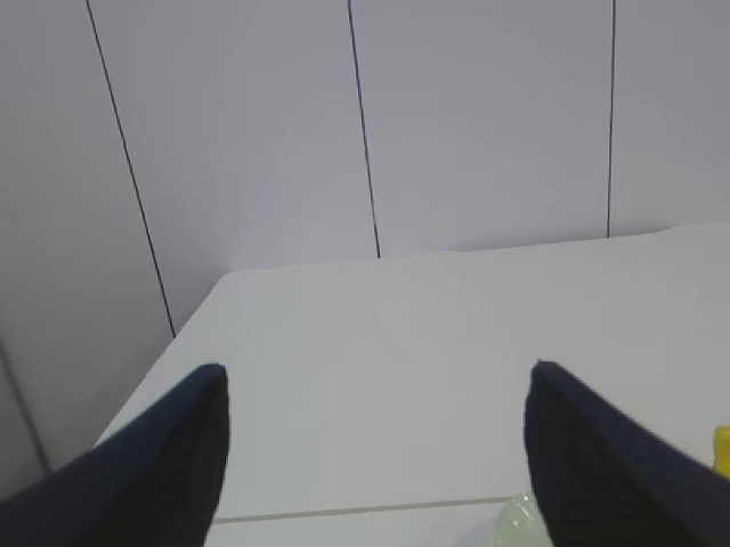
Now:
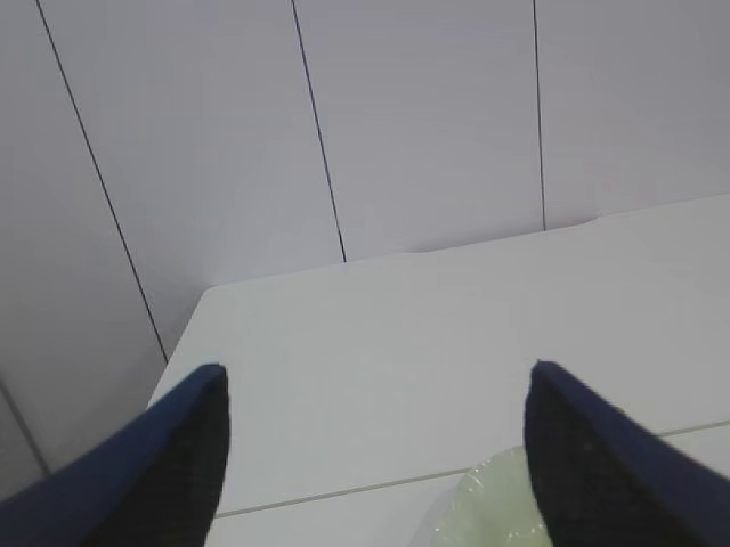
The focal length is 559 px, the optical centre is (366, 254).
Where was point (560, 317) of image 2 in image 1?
[630, 329]
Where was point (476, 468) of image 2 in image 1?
[522, 498]
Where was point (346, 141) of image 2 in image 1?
[390, 122]
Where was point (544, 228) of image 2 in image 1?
[608, 234]
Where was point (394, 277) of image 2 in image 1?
[432, 276]
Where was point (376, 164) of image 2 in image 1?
[422, 150]
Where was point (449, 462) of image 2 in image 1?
[487, 486]
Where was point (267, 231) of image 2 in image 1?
[296, 217]
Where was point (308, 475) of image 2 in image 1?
[308, 485]
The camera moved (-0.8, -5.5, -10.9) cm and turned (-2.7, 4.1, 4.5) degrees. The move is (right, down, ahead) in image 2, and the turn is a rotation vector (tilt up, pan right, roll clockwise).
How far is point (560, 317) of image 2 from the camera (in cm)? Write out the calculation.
In image 1: (630, 329)
Lens distortion: small
Without the rotation = (630, 329) rotated by (2.7, -4.1, -4.5) degrees = (585, 282)
Disparity in y = 282 − 317 = -35 px
Pixels from centre = 282 − 254 = 28 px
Depth = (focal length × move down − pixels from centre × move ahead) / disparity = (559 × (-5.5) − 28 × (-10.9)) / (-35) = (-3074.5 − (-305.2)) / (-35) = -2769.3 / (-35) = 79.1 cm
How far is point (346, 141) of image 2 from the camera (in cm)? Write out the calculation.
In image 1: (390, 122)
Lens distortion: small
Without the rotation = (390, 122) rotated by (2.7, -4.1, -4.5) degrees = (338, 94)
Disparity in y = 94 − 141 = -47 px
Pixels from centre = 94 − 254 = -160 px
Depth = (focal length × move down − pixels from centre × move ahead) / disparity = (559 × (-5.5) − (-160) × (-10.9)) / (-47) = (-3074.5 − 1744) / (-47) = -4818.5 / (-47) = 102.5 cm
